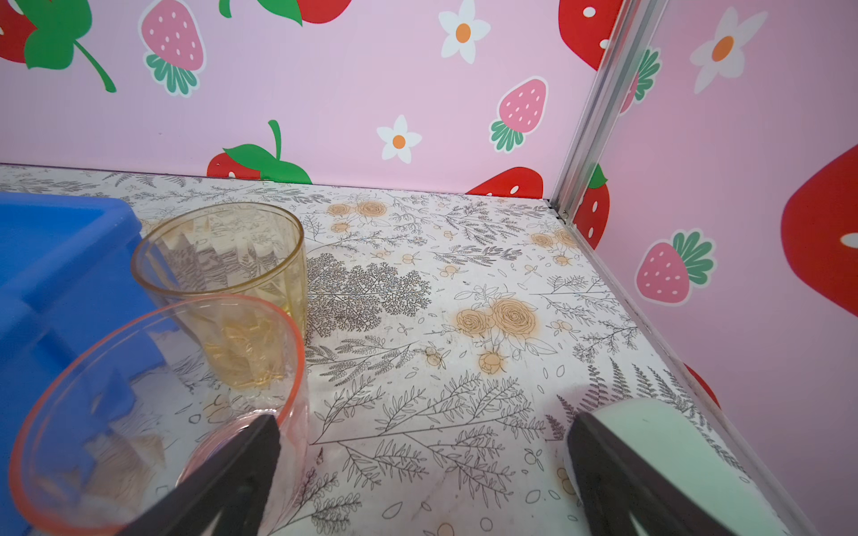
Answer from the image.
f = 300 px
axial distance tip to the blue plastic bin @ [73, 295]: 5.9 centimetres
the blue plastic bin offset left or right of the fingertips: left by 16.3 centimetres
